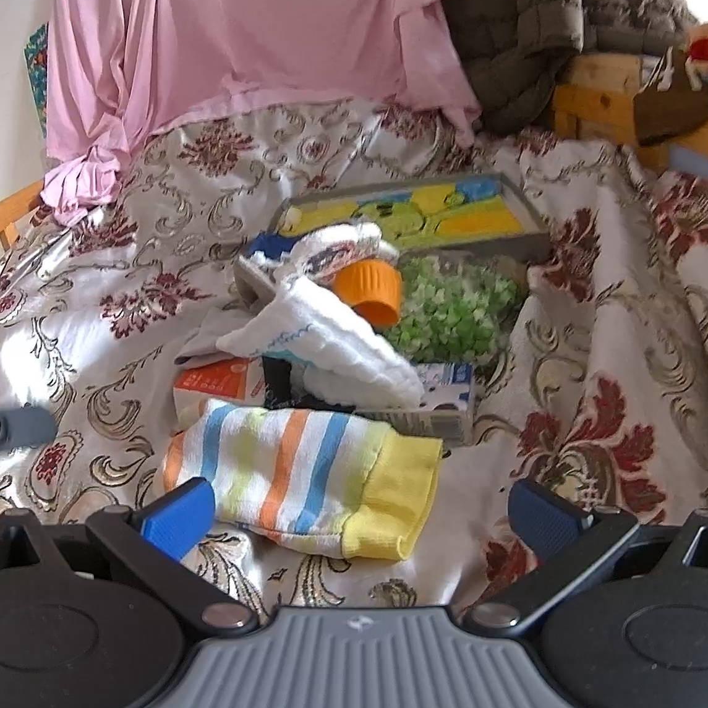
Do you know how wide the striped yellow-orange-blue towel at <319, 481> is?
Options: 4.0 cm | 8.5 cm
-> 8.5 cm
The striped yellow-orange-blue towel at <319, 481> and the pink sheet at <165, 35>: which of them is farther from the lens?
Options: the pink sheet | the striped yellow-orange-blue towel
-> the pink sheet
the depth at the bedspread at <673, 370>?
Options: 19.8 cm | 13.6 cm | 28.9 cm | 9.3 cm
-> 28.9 cm
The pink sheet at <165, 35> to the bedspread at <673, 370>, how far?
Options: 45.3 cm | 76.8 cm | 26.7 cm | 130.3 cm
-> 130.3 cm
